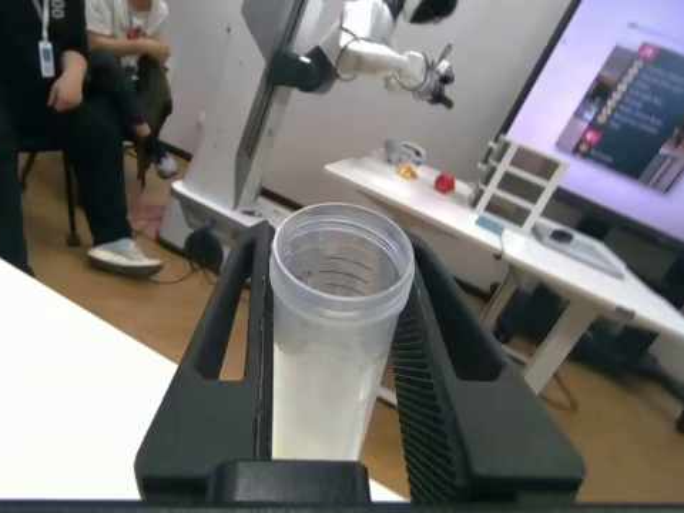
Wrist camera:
Prompt: how far away is pixel (7, 178) from the camera in this shot
Report lengths in m. Tell me briefly.
Response: Looks like 1.25 m.

Prompt: Estimate, in the real 3D scene, the distance from pixel (174, 238) to pixel (526, 335). Report lengths in m. Tell me briefly.
Response: Just about 2.08 m.

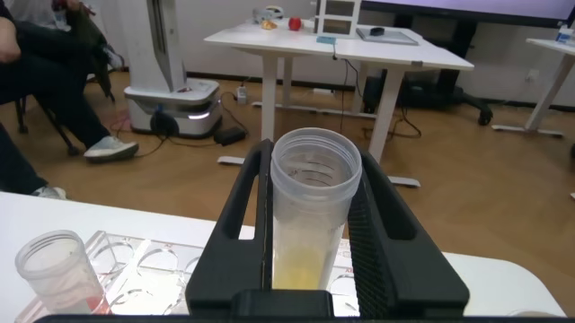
Prompt: how far away is pixel (400, 44) from the camera in this shot
Report lengths in m. Tell me briefly.
Response: Looks like 1.52 m.

Prompt: Estimate, in the real 3D scene, the distance from pixel (117, 127) to pixel (155, 232). Report lengths in m. Tell me briefly.
Response: Just about 2.04 m.

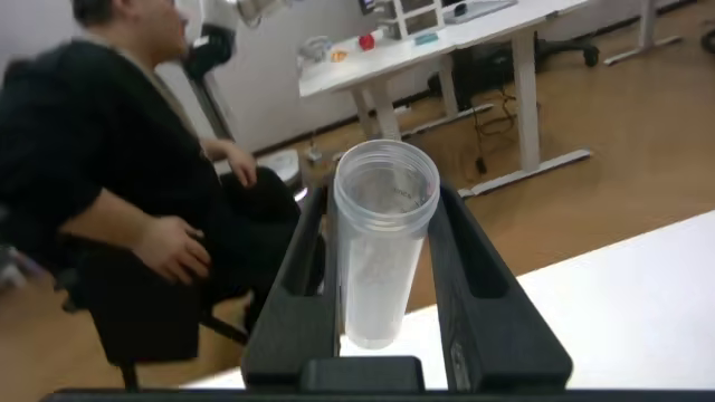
Prompt: how far away is pixel (657, 384) from the camera in this shot
Report lengths in m. Tell me briefly.
Response: Looks like 0.24 m.

Prompt: Estimate, in the real 3D scene, the distance from pixel (612, 120) to pixel (568, 308). Report lengths in m. Tell me briefly.
Response: Just about 2.06 m.

